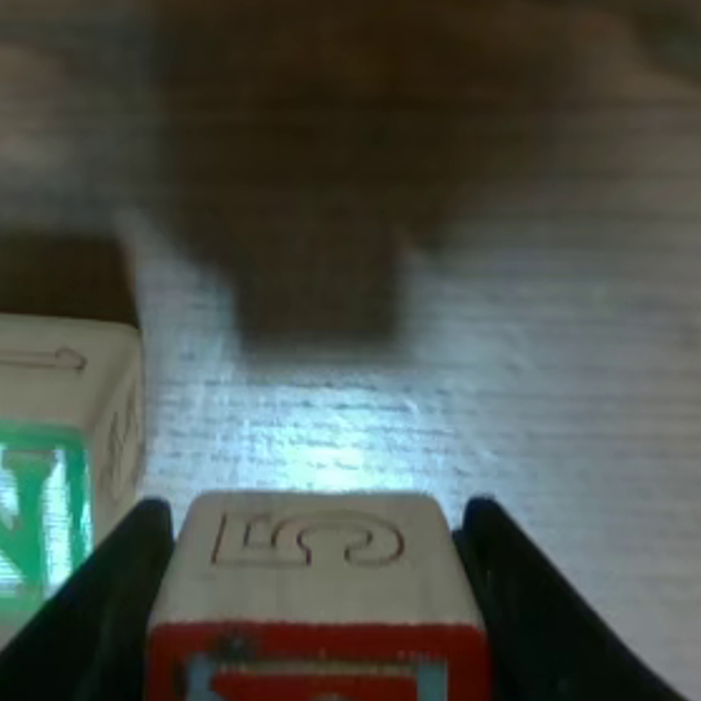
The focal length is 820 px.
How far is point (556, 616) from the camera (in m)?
0.067
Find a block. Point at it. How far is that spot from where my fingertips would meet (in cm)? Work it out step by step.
Where the fingertips would meet: at (293, 548), depth ≈ 9.5 cm
Block: at (315, 614), depth ≈ 7.0 cm
Ahead = object depth - fingertip depth = 7.0 - 9.5 = -2.5 cm
Right of the fingertips ≈ 0.2 cm
Down from the fingertips ≈ -0.3 cm
Total distance = sqrt(ahead^2 + right^2 + down^2) = sqrt((-2.5)^2 + 0.2^2 + (-0.3)^2) = 2.5 cm
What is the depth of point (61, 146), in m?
0.118
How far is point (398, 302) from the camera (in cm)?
12.5
